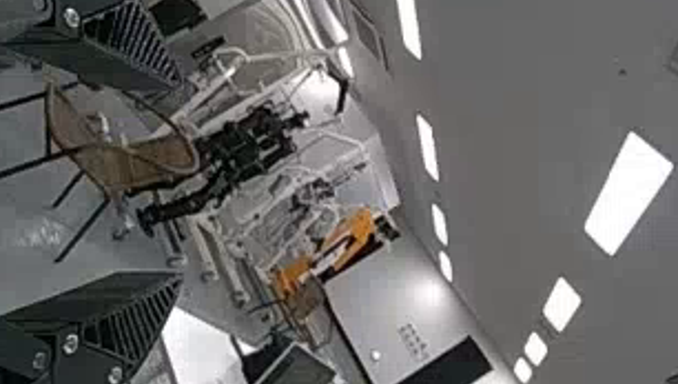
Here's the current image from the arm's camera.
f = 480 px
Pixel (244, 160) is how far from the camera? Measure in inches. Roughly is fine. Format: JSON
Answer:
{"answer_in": 132}
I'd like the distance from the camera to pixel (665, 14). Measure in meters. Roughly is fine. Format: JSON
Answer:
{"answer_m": 1.97}
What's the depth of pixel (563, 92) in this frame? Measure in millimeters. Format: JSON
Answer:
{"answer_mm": 2910}
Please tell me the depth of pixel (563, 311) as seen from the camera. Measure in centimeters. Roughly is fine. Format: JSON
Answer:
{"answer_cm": 478}
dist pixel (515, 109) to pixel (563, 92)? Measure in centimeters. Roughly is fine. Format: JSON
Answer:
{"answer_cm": 67}
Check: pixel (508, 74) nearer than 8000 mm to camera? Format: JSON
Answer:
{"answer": true}
